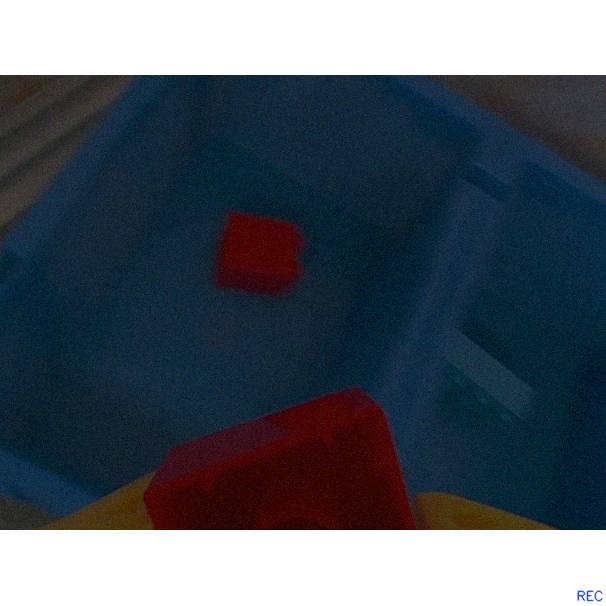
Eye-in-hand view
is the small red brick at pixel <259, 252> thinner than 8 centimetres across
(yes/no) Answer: yes
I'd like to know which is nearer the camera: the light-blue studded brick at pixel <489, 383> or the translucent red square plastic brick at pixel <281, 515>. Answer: the translucent red square plastic brick
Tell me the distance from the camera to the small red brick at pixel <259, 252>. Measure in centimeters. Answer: 30.5 centimetres
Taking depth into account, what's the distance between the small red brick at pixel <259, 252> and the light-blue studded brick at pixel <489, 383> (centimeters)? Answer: 14.2 centimetres
